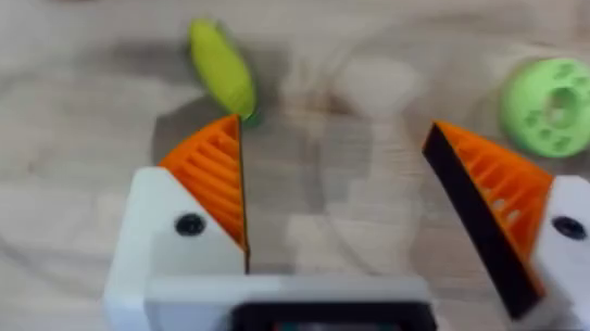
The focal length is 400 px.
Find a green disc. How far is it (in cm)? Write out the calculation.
Pixel: (545, 92)
Opposite edges: (545, 60), (545, 156)
Size in the image = 156 - 60 = 96 px
Real size ≈ 9.3 cm
Distance from the camera = focal length * real size / size in the image = 400 * 9.3 / 96 = 38.8 cm
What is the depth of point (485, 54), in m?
0.373
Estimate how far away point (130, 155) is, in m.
0.321
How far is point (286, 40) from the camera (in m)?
0.345
